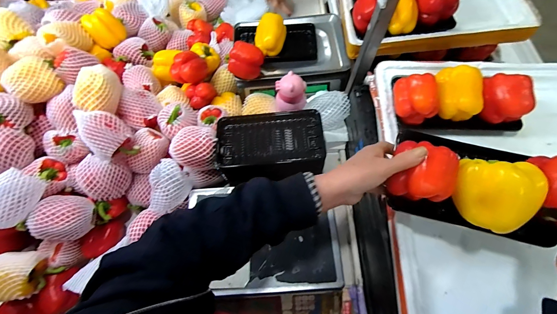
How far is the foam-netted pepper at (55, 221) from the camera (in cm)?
56.7
